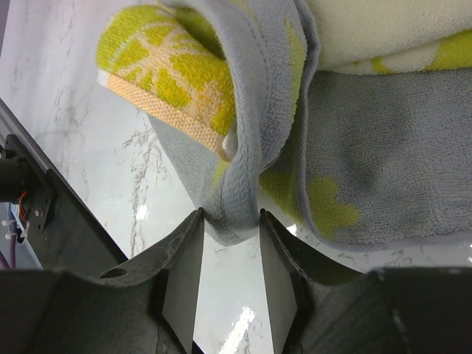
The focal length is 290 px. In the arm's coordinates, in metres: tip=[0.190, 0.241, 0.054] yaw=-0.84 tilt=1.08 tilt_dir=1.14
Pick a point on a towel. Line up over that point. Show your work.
Towel: pixel (359, 156)
Going straight down, the gripper lands at: (230, 217)
Offset right in the image ≈ 0.054 m
Offset up in the image ≈ 0.032 m
Image right, in the arm's axes = (cos(yaw), sin(yaw)) = (cos(-0.84), sin(-0.84)) = (0.667, -0.745)
Image up, in the arm's axes = (-sin(yaw), cos(yaw)) = (0.745, 0.667)
Move = offset right · image right + offset up · image up = 0.054 · (0.667, -0.745) + 0.032 · (0.745, 0.667) = (0.060, -0.019) m
Goal = tip + move = (0.190, 0.241) + (0.060, -0.019) = (0.250, 0.222) m
Distance to move = √(0.060² + (-0.019)²) = 0.063 m
Lined up to begin with (within 0.02 m)? 0.063 ≥ 0.02, so no
